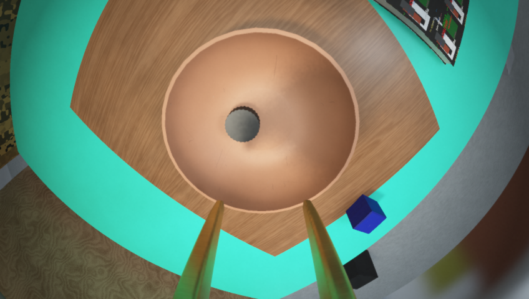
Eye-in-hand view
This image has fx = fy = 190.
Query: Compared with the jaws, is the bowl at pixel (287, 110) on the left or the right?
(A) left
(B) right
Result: B
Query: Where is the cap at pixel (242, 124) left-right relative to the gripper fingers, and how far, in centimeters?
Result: 1.7 centimeters to the left.
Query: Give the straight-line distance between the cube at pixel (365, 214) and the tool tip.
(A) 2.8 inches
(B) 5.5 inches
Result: B
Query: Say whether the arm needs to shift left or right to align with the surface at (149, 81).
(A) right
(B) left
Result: B
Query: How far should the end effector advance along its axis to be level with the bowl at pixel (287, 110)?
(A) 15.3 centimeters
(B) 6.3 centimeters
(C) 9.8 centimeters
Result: B
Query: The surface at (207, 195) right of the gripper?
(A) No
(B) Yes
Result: A
